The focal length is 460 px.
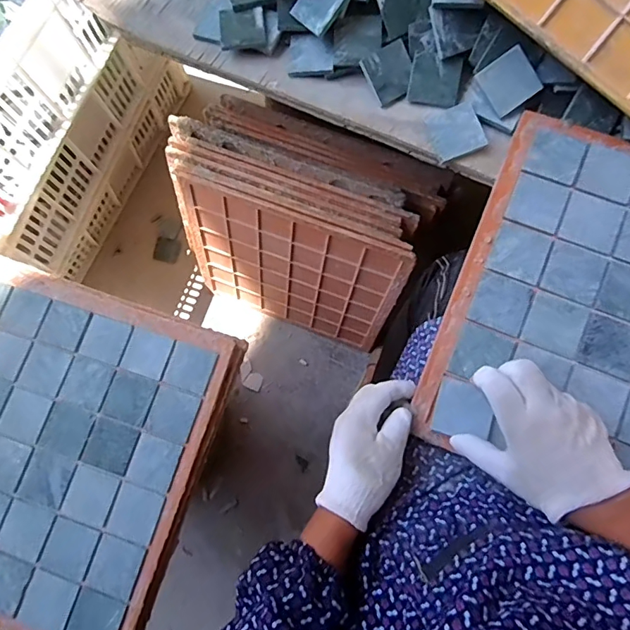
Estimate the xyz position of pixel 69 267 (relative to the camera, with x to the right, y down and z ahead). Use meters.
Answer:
(-0.464, -0.090, 0.844)

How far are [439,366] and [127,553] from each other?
1.185 ft

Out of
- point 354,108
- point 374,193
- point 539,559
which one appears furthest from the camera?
point 374,193

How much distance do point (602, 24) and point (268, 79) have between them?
0.31 metres

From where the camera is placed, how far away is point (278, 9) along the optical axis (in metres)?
0.47

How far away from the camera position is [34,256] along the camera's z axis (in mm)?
717

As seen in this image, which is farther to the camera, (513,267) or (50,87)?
(50,87)

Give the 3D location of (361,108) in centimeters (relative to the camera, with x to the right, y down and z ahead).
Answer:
(4.9, -21.5, 47.0)

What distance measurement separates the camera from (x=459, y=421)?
1.363 ft

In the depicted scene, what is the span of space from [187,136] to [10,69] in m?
0.23

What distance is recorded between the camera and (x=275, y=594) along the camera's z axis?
0.34 meters

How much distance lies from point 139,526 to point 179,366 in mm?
167

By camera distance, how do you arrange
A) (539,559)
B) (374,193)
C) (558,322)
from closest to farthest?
(539,559) → (558,322) → (374,193)

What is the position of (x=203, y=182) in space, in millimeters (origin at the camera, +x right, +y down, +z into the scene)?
(-154, -182, 618)

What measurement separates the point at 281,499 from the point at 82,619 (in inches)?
17.68

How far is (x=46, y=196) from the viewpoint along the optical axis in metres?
0.71

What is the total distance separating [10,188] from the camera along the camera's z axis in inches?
24.28

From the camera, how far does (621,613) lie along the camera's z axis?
0.29 m

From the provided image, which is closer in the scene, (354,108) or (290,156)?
(354,108)

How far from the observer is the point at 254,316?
0.92m

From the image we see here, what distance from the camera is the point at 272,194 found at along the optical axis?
61.7 cm

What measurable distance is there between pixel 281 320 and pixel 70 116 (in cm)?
49.2

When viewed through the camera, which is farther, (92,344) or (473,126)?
(92,344)
